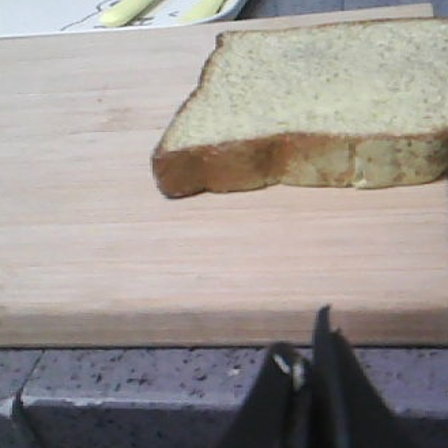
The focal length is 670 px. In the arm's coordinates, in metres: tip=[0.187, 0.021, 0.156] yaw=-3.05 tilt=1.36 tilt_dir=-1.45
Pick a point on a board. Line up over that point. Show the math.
Board: pixel (70, 210)
Going straight down, the gripper lands: below the image
Offset right in the image ≈ -0.090 m
Offset up in the image ≈ 0.122 m
Image right, in the arm's axes = (cos(yaw), sin(yaw)) = (cos(-3.05), sin(-3.05)) = (-0.996, -0.091)
Image up, in the arm's axes = (-sin(yaw), cos(yaw)) = (0.091, -0.996)
Move = offset right * image right + offset up * image up = -0.090 * (-0.996, -0.091) + 0.122 * (0.091, -0.996) = (0.101, -0.113) m
New position = tip + move = (0.187, 0.021) + (0.101, -0.113) = (0.288, -0.092) m
Length of the move = sqrt(0.101^2 + (-0.113)^2) = 0.152 m
Lined up to begin with (within 0.02 m)? 0.152 >= 0.02, so no
